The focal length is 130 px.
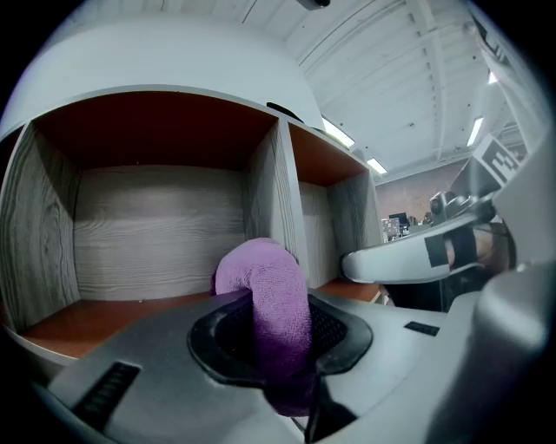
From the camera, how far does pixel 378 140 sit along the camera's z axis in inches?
85.93

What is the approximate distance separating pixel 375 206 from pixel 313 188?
0.534ft

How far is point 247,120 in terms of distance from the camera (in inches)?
4.80

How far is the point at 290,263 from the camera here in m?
0.094

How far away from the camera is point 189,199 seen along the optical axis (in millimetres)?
183

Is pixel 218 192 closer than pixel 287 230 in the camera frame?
No

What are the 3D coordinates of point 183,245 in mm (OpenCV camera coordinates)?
(-140, 36, 169)

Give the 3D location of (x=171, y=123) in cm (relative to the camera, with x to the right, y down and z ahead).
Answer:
(-11.5, -10.7, 9.8)

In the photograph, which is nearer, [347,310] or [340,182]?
[347,310]

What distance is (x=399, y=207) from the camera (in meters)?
3.527

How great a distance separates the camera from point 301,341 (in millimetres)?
69

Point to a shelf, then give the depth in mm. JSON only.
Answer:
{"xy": [156, 228], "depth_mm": 151}

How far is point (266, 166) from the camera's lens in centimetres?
15.0

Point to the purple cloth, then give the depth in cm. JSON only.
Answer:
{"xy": [271, 291], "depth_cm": 7.9}

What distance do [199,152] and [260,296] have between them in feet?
0.653

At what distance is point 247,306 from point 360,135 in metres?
3.248

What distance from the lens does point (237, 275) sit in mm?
99

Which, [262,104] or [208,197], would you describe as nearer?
[208,197]

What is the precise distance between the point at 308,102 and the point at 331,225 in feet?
1.768
